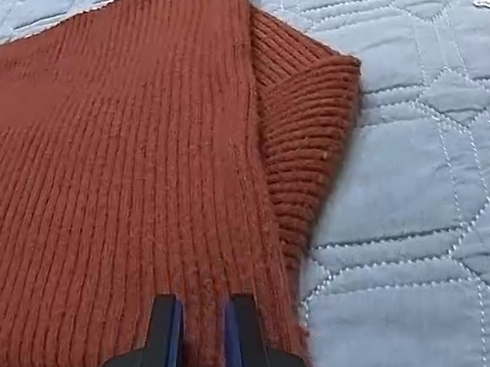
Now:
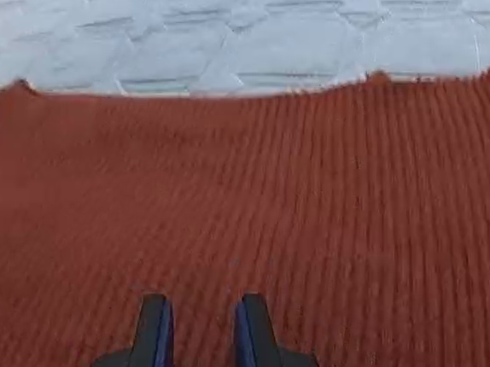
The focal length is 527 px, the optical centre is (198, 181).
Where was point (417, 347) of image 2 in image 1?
out of view
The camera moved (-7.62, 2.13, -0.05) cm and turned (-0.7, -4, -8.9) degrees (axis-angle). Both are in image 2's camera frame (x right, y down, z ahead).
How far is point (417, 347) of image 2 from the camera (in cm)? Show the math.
Match in image 1: out of view, so can't triangulate
Estimated depth ≈ 11.6 cm
